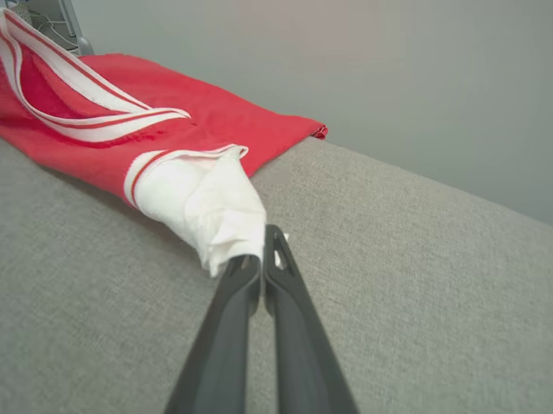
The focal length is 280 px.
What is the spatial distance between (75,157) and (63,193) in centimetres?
3.0

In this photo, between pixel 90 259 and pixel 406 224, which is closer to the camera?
pixel 90 259

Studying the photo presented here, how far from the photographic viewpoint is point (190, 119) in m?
0.248

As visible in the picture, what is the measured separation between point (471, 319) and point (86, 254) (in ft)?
0.874

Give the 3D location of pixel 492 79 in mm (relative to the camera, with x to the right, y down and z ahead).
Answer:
(287, -170, 390)

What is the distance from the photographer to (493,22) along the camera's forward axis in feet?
1.140

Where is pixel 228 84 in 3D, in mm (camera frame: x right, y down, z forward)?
(-97, -248, 561)

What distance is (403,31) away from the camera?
0.391 m

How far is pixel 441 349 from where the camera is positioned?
18.5cm

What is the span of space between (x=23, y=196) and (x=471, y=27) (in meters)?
0.512

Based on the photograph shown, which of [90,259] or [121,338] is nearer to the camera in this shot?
[121,338]

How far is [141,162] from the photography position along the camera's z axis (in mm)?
149

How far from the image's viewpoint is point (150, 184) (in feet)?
0.459

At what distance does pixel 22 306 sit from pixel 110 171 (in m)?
0.097

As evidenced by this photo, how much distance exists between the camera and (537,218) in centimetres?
49.9

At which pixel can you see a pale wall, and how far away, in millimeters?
(402, 75), 430 millimeters

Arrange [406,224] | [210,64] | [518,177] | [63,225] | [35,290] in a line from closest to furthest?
[35,290]
[63,225]
[406,224]
[518,177]
[210,64]

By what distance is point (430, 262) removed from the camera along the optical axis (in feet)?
0.750
